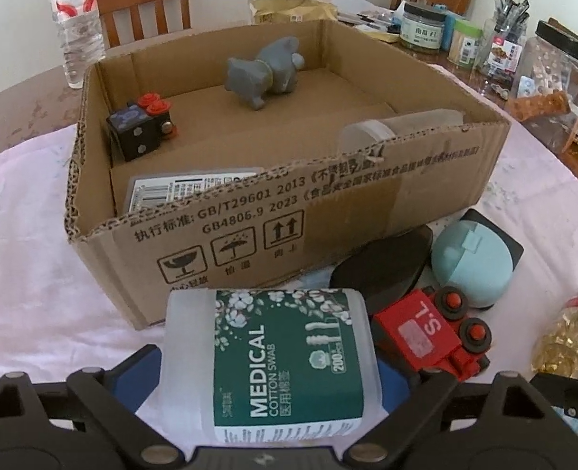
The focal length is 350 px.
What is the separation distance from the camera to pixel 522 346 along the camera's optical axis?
171 mm

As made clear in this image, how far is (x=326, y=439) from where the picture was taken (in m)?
0.134

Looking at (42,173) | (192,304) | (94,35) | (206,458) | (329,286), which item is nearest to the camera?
(206,458)

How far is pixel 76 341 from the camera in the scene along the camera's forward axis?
16.1cm

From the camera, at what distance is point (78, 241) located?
0.113m

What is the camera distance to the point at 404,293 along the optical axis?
0.182m

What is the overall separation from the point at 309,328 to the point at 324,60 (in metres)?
0.334

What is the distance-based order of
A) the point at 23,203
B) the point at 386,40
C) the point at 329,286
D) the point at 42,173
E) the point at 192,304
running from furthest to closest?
the point at 386,40, the point at 42,173, the point at 23,203, the point at 329,286, the point at 192,304

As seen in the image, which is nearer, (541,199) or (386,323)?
(386,323)

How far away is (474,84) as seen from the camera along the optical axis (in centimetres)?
43.2

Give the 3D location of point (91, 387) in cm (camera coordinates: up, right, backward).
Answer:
(-3.9, -5.1, -7.5)

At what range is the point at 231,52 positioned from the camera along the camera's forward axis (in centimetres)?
32.1

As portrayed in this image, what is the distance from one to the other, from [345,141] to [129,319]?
0.516 feet

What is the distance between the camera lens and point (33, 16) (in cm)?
75.6

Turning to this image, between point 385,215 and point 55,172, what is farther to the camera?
point 55,172

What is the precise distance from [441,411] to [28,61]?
1356 mm

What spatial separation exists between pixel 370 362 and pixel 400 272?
7.7cm

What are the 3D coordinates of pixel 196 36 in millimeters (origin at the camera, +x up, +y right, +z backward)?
(193, -85, -294)

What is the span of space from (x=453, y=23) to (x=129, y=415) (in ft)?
2.133

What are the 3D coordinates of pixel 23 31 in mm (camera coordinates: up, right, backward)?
(703, -843, -766)

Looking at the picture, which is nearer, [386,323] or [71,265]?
[386,323]

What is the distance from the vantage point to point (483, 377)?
159 mm

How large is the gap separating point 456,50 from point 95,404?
0.617 meters
